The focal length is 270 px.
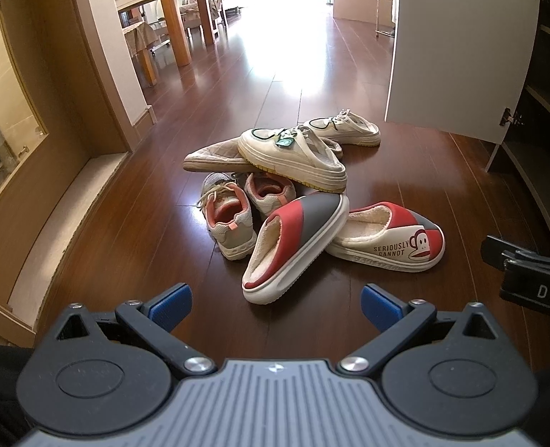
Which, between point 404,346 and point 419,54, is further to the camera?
point 419,54

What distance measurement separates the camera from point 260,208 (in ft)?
1.75

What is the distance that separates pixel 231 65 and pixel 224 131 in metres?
0.76

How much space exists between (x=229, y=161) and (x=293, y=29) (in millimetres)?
2144

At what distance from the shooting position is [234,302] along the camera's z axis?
47.9 cm

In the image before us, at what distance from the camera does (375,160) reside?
694mm

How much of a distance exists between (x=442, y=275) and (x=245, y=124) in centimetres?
74.7

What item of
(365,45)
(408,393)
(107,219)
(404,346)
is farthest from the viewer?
(365,45)

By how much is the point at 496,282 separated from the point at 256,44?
196.3 centimetres

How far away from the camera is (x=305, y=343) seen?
1.383 feet

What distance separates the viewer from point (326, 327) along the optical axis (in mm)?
435

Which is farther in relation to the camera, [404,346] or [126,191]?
[126,191]

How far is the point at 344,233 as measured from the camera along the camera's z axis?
0.49m

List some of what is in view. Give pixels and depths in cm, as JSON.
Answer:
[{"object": "beige quilted slipper", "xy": [213, 157], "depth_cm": 52.4}, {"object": "white backless sneaker", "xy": [295, 159], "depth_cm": 47.3}, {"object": "red-and-grey slipper", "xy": [295, 241], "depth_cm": 42.3}, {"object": "dark wooden floor", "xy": [135, 248], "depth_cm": 57.4}]

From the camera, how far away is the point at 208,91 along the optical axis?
3.600 ft

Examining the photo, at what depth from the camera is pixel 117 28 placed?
1.984 ft

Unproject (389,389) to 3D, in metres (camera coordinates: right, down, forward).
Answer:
(0.026, 0.038, 0.048)

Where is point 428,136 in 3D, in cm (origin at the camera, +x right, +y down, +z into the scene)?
(51.7, -29.7, 76.2)
